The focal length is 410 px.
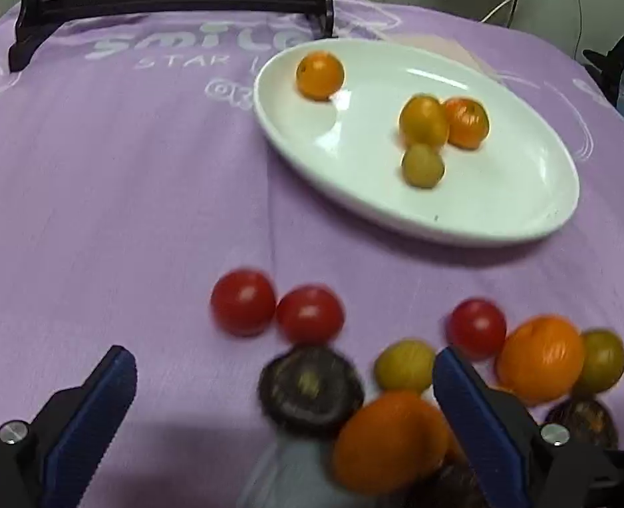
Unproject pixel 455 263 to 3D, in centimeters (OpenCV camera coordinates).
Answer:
(8.5, 0.6, 23.1)

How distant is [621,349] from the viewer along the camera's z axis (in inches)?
6.65

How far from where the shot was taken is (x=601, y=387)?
16.8cm

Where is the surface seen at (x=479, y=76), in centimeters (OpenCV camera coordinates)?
(16.5, -16.9, 34.6)

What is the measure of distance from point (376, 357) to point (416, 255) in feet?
0.234

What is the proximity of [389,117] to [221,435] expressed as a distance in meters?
0.264

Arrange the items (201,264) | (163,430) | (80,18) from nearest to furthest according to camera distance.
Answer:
1. (163,430)
2. (201,264)
3. (80,18)

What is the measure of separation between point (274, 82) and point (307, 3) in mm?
180

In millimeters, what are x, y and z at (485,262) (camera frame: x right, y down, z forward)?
(107, 6, 236)

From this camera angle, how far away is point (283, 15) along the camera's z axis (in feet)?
1.421

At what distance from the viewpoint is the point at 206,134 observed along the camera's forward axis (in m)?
0.265

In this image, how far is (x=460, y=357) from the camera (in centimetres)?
10.8

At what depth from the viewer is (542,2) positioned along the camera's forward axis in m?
0.901

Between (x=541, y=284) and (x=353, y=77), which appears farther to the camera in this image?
(x=353, y=77)

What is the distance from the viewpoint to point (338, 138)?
0.932ft

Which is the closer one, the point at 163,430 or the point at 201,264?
the point at 163,430

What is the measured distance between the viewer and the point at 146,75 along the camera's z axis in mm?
305

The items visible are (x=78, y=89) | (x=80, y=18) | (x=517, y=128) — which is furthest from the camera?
(x=80, y=18)

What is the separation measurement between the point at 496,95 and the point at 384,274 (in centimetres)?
24.0

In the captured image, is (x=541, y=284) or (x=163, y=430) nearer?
(x=163, y=430)

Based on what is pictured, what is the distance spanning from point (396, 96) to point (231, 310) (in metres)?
0.255

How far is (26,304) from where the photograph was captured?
0.552 ft

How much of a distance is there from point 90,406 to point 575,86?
59.9 cm
